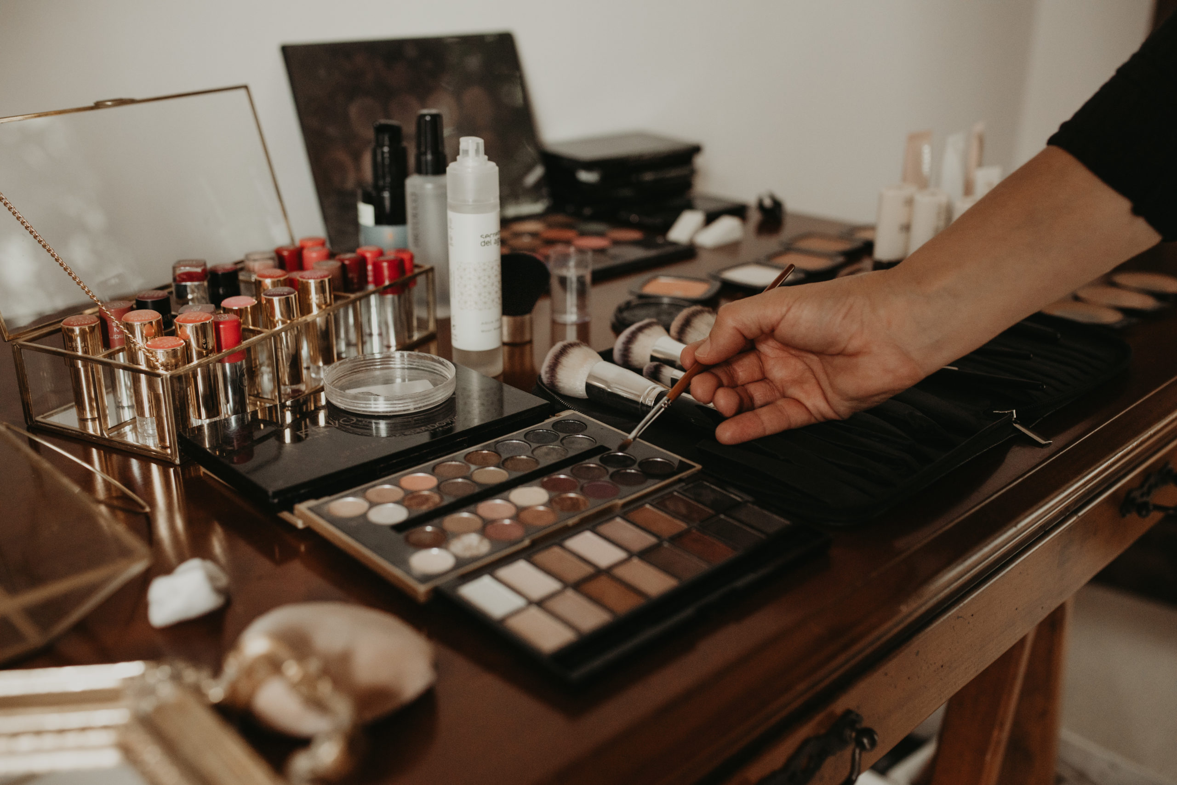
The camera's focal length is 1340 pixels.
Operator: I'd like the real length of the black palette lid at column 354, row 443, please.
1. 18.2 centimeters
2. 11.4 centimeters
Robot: 1
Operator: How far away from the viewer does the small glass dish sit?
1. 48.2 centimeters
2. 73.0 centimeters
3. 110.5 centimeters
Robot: 2
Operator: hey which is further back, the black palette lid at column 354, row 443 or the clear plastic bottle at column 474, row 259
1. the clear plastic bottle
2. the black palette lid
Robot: 1
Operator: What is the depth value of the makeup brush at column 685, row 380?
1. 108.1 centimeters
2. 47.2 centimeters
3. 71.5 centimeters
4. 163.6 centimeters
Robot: 3
